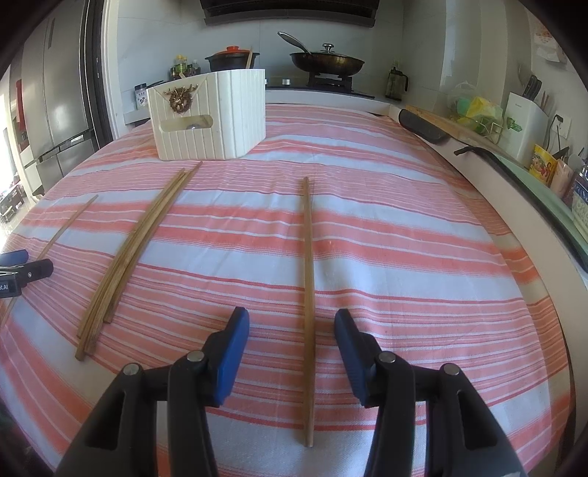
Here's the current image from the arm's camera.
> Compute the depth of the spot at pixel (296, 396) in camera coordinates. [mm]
92 mm
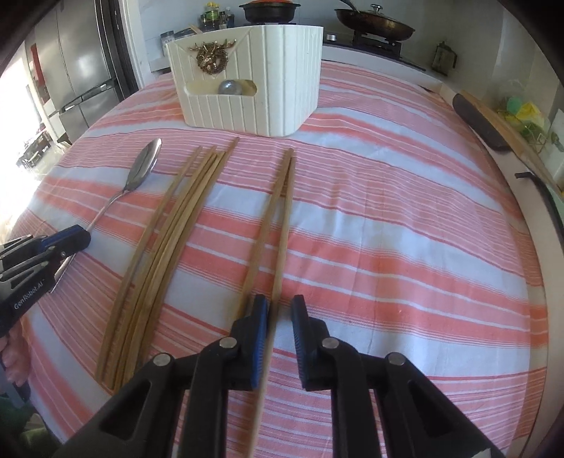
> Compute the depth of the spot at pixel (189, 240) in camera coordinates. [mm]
148 mm
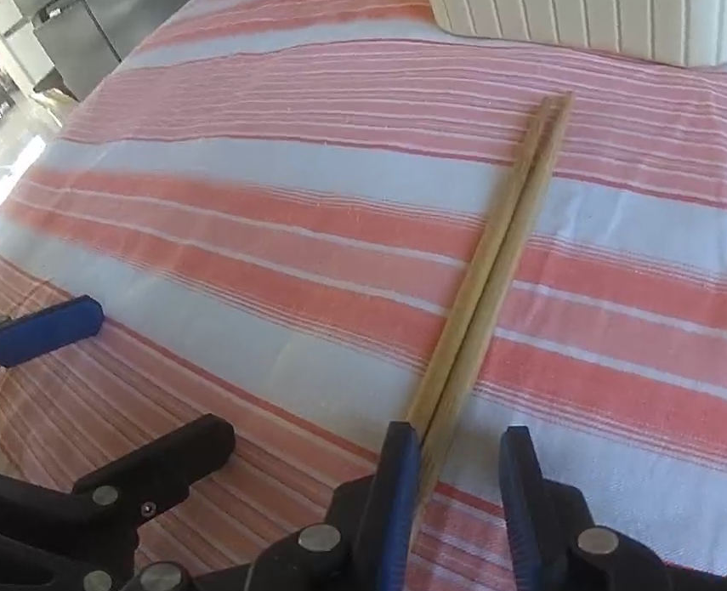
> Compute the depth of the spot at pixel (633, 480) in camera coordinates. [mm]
106 mm
